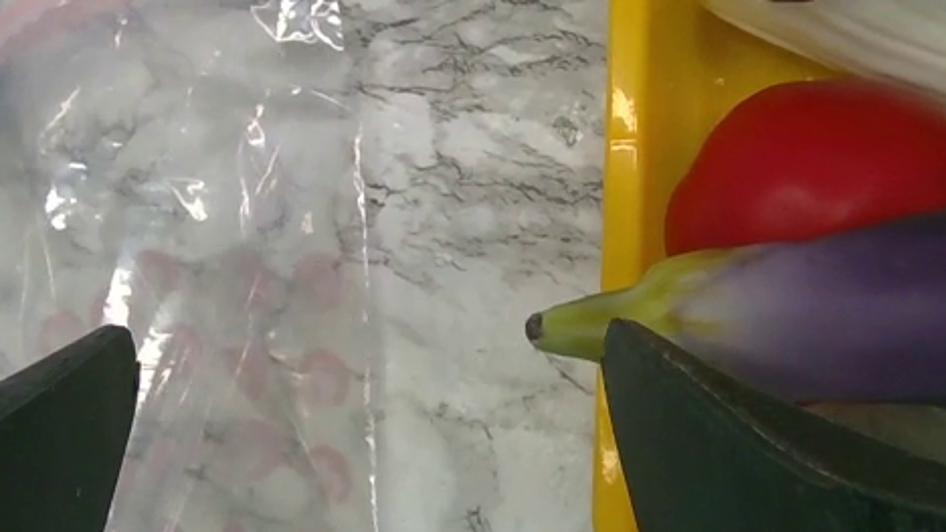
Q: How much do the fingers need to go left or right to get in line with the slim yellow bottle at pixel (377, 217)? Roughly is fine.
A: I'd need a view that shows the slim yellow bottle, and this one doesn't.
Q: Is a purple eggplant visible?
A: Yes
